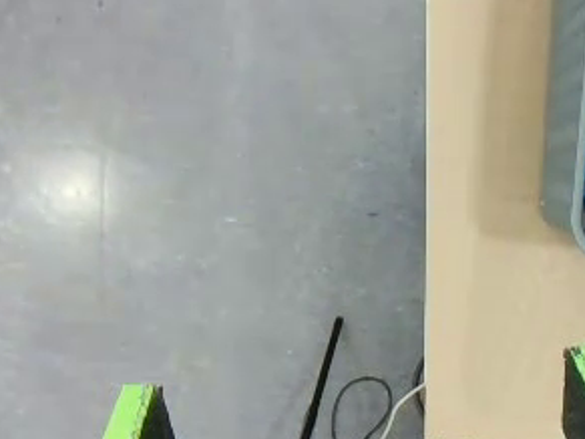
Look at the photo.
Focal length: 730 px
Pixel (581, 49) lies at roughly 0.37 m from the camera.
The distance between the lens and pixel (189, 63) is 1.40 m.
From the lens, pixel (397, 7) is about 1.34 m away.
